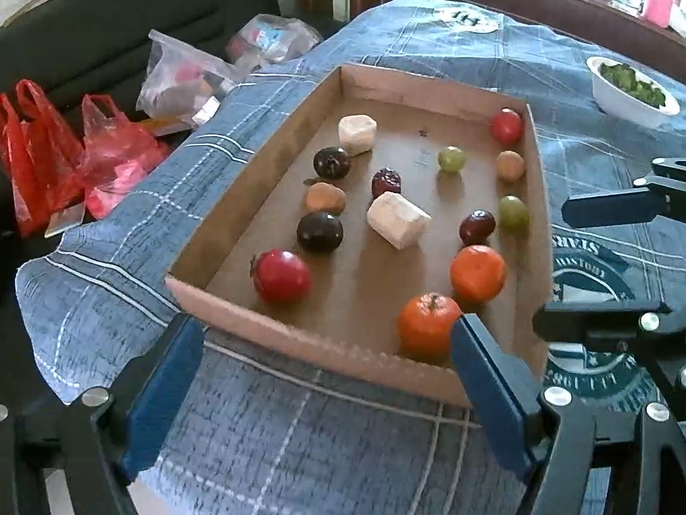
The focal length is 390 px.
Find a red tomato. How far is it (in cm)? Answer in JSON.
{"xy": [280, 275], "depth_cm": 20.5}
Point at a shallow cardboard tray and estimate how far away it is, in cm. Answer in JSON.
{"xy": [343, 329], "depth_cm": 20.9}
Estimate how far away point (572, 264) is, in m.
0.236
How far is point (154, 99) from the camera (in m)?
0.855
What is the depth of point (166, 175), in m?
0.283
